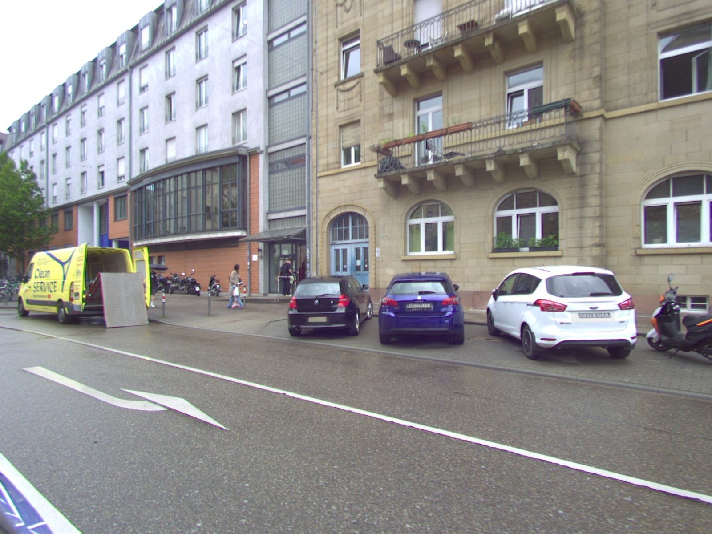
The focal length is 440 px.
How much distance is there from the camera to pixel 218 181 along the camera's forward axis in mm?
24767

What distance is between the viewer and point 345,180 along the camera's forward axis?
18412 millimetres

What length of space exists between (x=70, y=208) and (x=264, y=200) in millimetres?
26845

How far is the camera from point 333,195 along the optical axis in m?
18.9

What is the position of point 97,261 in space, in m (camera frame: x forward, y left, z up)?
(16.94, 9.92, 0.19)

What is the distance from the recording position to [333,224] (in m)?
19.2

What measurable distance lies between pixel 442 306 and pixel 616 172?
720 cm

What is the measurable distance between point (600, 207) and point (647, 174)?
1344 mm

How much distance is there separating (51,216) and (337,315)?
39536 mm

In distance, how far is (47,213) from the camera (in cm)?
3889

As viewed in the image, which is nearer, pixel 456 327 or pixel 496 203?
pixel 456 327

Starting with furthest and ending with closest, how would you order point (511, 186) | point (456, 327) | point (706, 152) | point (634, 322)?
point (511, 186), point (706, 152), point (456, 327), point (634, 322)

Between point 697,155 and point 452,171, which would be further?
point 452,171

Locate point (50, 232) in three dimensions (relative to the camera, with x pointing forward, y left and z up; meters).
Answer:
(36.97, 25.58, 2.75)

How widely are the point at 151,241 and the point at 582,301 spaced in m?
26.1

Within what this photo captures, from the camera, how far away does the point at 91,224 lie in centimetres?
3904

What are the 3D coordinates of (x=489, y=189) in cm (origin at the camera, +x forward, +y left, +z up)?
(1406, -423, 238)

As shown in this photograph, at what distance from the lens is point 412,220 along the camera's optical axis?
16137mm

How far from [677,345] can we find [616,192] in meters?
5.84

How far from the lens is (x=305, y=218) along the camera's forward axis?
67.2ft

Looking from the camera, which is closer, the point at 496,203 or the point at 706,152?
the point at 706,152

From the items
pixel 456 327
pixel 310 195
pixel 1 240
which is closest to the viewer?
pixel 456 327

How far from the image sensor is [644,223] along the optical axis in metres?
12.0
